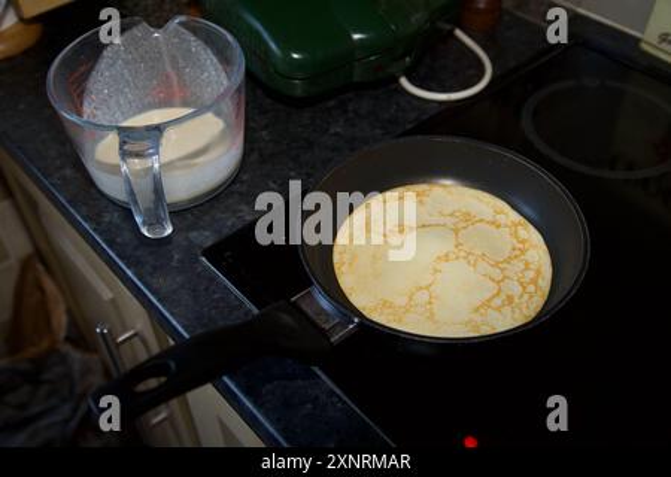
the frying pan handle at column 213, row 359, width Roughly 3.2 cm.
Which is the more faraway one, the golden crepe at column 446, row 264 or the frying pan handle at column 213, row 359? The golden crepe.
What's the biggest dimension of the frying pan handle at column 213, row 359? Roughly 16.8 cm.
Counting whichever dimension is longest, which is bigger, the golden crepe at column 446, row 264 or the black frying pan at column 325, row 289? The black frying pan.
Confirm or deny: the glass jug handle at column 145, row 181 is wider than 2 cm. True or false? True.
